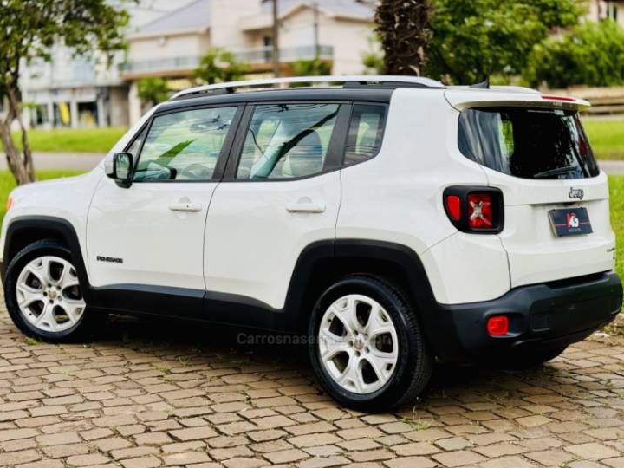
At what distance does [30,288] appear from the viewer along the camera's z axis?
23.1 feet

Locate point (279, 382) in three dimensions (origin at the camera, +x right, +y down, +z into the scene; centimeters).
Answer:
(-19, 89, 599)

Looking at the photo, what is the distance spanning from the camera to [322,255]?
211 inches

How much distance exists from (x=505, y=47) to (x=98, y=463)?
2273cm

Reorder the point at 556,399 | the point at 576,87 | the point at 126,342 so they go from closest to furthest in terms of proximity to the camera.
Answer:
the point at 556,399
the point at 126,342
the point at 576,87

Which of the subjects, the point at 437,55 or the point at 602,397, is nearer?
the point at 602,397

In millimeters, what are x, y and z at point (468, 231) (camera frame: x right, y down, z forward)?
(765, -11, 4917)

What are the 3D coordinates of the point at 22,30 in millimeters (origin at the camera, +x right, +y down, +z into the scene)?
(-3923, -2750, 13603)

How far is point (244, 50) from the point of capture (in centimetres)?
7246

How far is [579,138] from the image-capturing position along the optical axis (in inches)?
222

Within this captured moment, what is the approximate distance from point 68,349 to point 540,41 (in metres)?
27.9

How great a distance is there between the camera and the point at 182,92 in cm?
637

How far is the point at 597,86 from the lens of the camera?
158 ft

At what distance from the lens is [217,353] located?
6730 mm

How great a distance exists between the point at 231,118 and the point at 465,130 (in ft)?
5.21

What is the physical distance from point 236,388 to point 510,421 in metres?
1.60

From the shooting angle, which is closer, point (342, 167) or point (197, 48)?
point (342, 167)

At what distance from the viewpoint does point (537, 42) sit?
31.5 metres

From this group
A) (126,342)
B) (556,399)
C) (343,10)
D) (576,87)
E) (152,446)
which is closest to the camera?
(152,446)

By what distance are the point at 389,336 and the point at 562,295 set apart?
35.8 inches

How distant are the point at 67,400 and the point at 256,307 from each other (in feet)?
3.84

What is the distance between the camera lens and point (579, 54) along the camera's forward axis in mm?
47772

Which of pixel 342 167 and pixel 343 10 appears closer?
pixel 342 167
